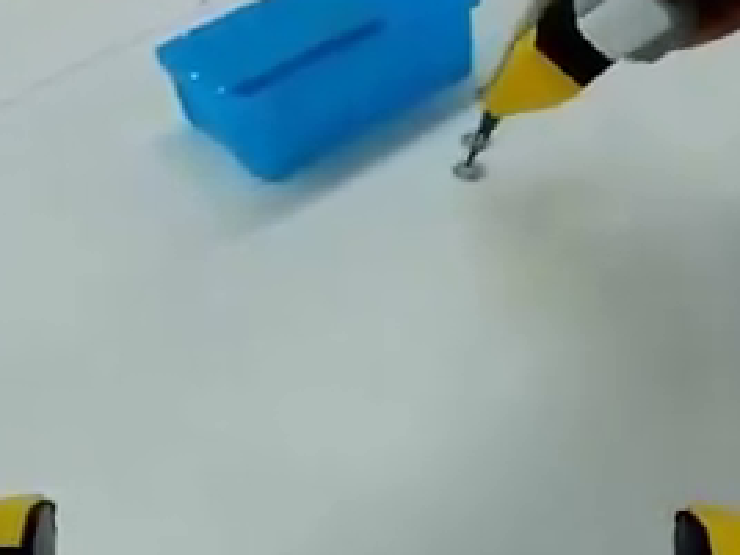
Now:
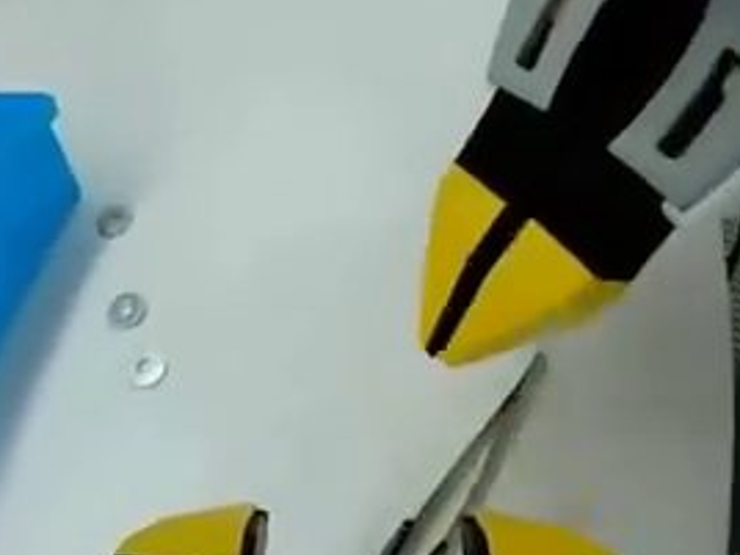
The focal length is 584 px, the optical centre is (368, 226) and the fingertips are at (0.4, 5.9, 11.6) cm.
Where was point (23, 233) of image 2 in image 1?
[423, 68]
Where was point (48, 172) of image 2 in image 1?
[454, 44]
